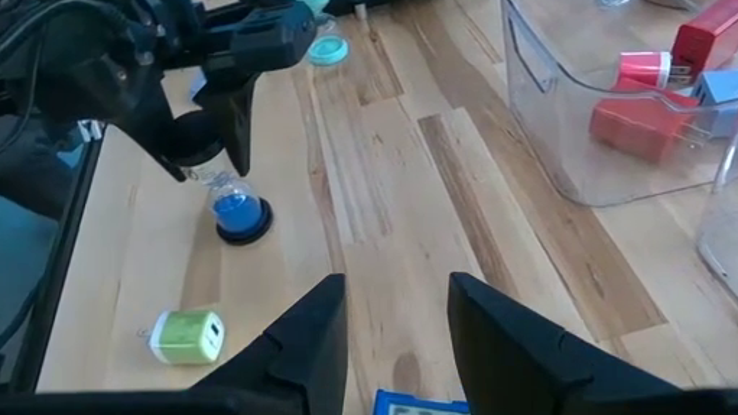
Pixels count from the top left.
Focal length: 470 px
Which one is farther, camera-wise: the spot at 432,214 or the spot at 123,169?
Options: the spot at 123,169 | the spot at 432,214
Answer: the spot at 123,169
How far does the spot at 360,193 lie from the point of view of this shot?
Options: 4 cm | 18 cm | 37 cm | 9 cm
Answer: 37 cm
Tell me the distance from the viewpoint to the spot at 332,5.
Options: 32 cm | 18 cm | 10 cm | 55 cm
Answer: 55 cm
Judging by depth only, is the spot at 19,181 nearer to the viewer than the spot at 322,201?
Options: No | Yes
Answer: No
Could you estimate how far the spot at 698,16 is from the camera?
Options: 21 cm | 101 cm | 36 cm | 60 cm
Answer: 36 cm
